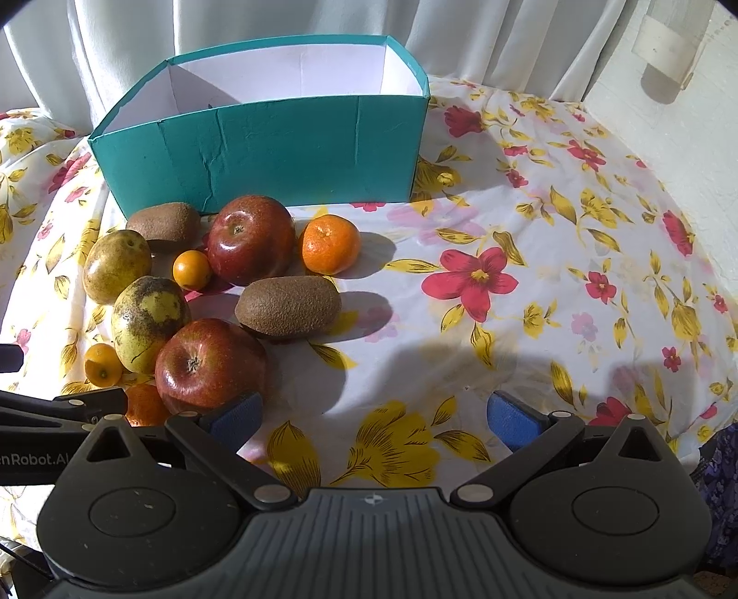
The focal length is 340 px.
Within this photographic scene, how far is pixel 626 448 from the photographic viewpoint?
68 mm

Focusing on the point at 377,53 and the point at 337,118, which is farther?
the point at 377,53

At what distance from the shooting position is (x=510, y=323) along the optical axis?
25.2 centimetres

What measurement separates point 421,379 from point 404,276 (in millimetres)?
84

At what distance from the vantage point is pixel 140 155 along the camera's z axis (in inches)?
8.30

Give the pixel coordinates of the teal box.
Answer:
(285,147)

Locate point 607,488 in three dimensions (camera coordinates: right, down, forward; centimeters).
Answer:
(4.6, 3.5, 4.9)

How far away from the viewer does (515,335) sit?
0.248 meters

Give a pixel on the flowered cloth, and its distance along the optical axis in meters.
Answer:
(484,332), 0.246 meters

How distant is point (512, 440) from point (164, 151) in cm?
29.4

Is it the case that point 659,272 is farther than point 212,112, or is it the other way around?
point 659,272

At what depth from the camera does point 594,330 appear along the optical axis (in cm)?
25.7

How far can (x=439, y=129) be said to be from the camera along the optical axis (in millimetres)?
384

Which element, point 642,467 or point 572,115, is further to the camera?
point 572,115

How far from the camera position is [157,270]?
0.825 ft

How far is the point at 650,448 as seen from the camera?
62 mm

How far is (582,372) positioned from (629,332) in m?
0.085

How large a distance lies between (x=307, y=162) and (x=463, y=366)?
19.6 centimetres

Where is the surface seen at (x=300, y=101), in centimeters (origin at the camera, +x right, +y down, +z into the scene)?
(-5.0, -14.6, 20.5)
